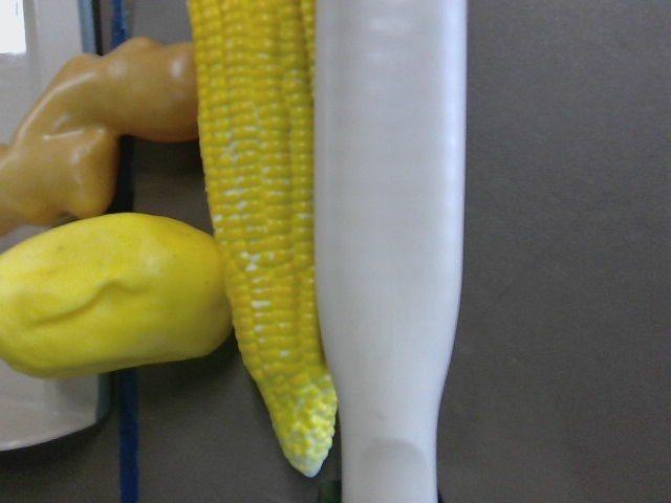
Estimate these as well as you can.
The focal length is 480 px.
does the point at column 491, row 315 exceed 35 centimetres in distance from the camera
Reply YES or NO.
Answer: NO
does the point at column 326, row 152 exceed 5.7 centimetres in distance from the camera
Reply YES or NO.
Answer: YES
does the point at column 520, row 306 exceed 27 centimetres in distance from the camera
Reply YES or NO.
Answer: NO
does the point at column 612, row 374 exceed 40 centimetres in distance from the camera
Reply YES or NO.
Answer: NO
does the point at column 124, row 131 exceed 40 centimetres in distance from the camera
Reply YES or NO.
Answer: NO
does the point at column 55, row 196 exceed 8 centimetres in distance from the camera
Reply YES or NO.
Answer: YES
